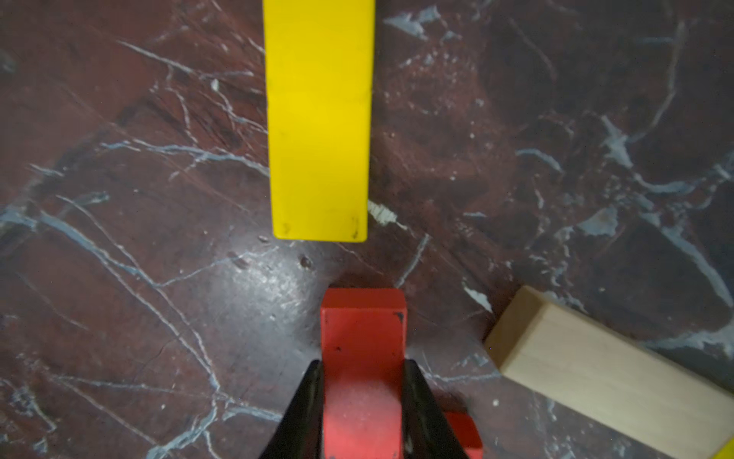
Query: Depth estimate for the square-edged plain-wood bar at pixel (x=595, y=368), please. Report lengths in millimeters.
Result: 90 millimeters
Query: More than 78 millimeters between the camera and the surface at (x=95, y=342)?
Result: yes
Query: The surface at (x=199, y=123): less than 200 millimeters from camera?
Result: yes
Query: Need depth of the surface at (x=433, y=380) from the camera. Report lengths in millimeters.
Result: 109 millimeters
Query: How far is the flat yellow bar at pixel (x=319, y=120) away from the small painted red block at pixel (x=363, y=318)? Report lengths in millimeters.
Result: 60 millimeters
